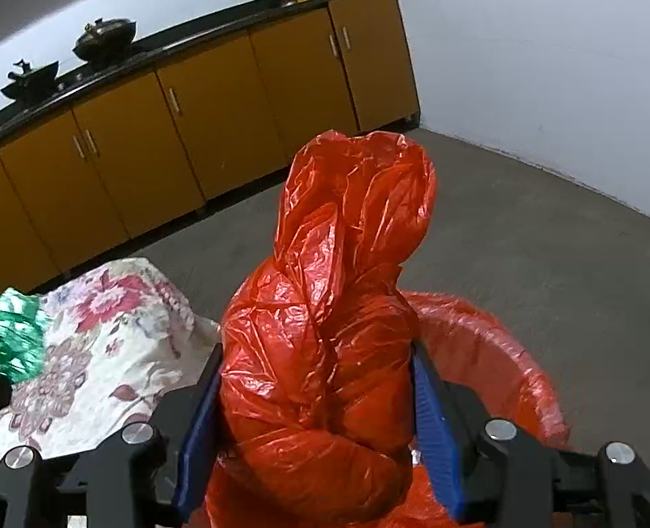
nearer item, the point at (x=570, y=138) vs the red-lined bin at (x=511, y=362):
the red-lined bin at (x=511, y=362)
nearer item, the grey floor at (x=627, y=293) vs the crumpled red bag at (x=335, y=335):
the crumpled red bag
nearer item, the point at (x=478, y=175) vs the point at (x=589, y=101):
the point at (x=589, y=101)
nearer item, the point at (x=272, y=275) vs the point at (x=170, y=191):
the point at (x=272, y=275)
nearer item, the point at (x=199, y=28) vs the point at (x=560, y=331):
the point at (x=560, y=331)
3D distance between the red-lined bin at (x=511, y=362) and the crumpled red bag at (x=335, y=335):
24cm
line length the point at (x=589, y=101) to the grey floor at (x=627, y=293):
66cm
